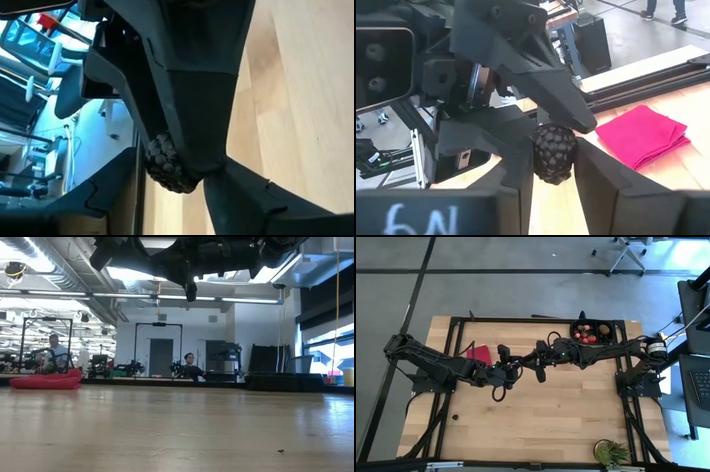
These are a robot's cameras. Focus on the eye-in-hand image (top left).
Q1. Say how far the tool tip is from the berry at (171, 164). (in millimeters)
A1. 25 mm

